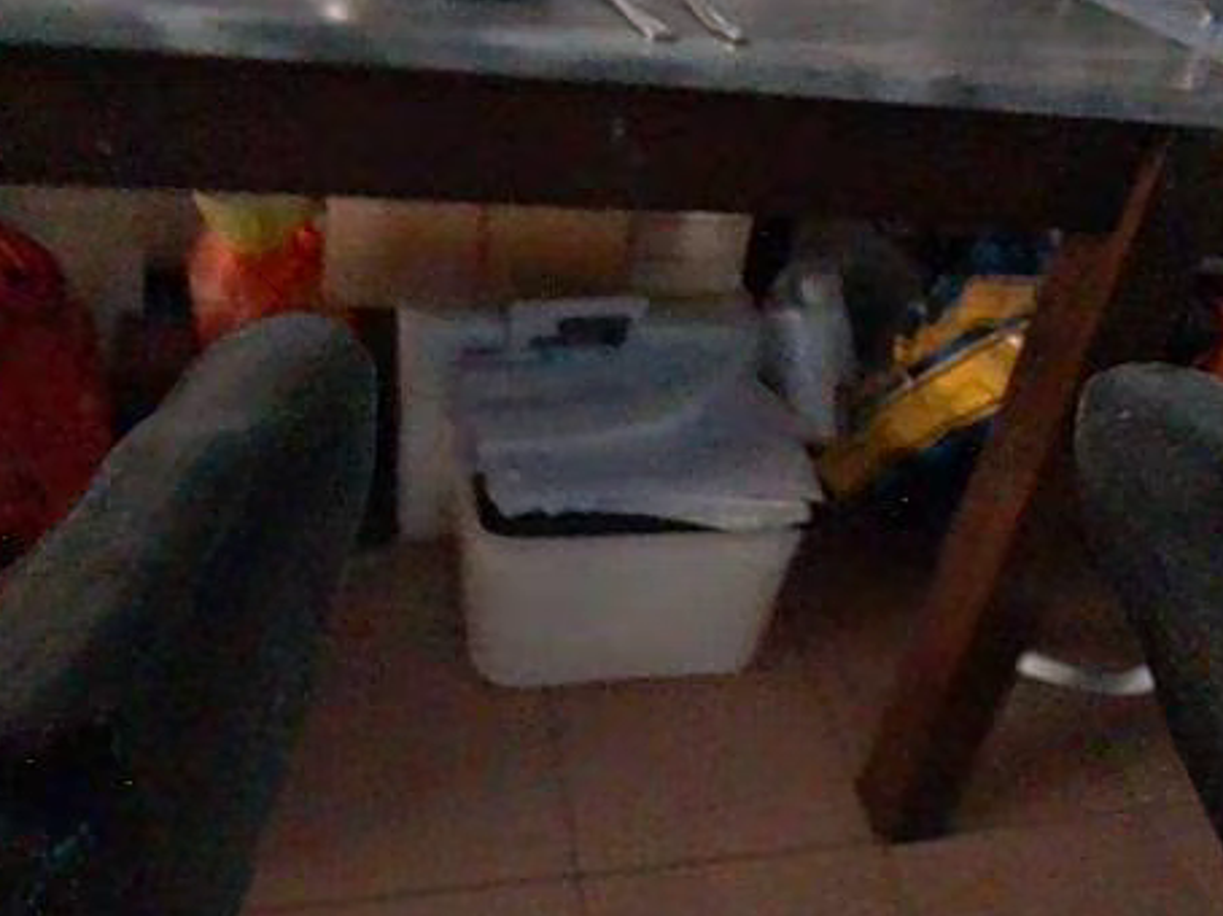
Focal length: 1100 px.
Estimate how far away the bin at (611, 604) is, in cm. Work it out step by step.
Physical size ≈ 30.8 cm
Endpoints: (463, 591), (769, 619)
Apparent size = √((769 − 463)² + (619 − 591)²) = 307 px
Depth = focal length × physical size / apparent size = 1100 × 30.8 / 307 = 110.4 cm
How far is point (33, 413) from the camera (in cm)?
73.0
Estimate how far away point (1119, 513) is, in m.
0.10
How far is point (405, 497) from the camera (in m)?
1.19
